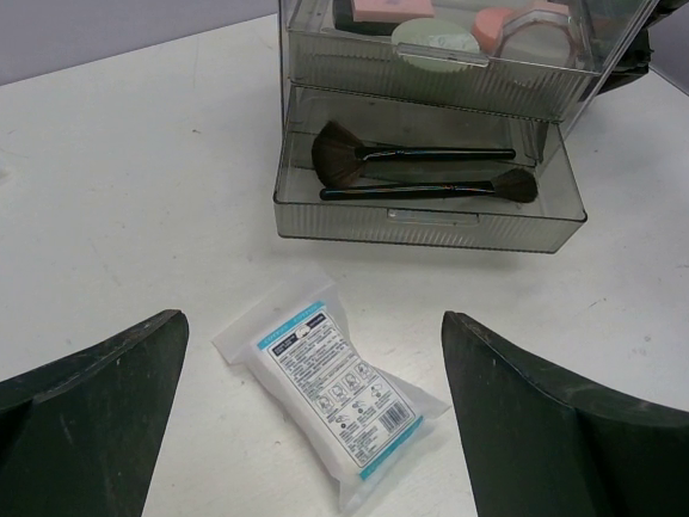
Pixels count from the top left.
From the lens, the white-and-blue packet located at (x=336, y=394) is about 0.333 m away.
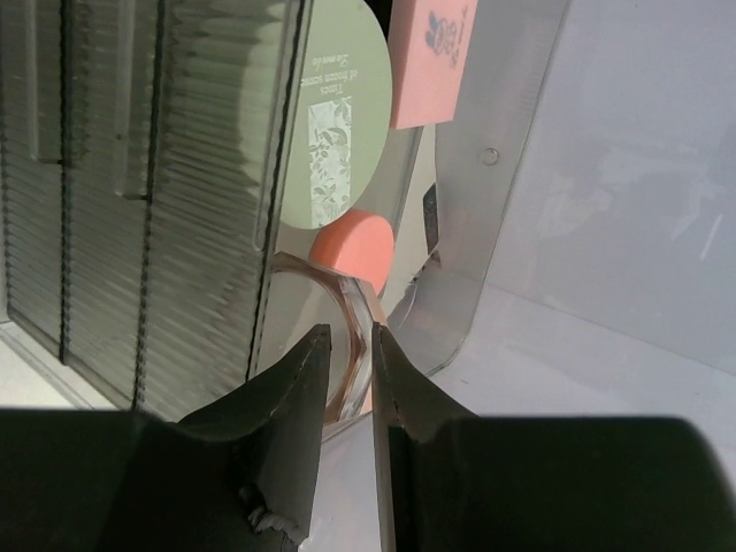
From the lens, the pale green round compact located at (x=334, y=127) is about 0.150 m away.
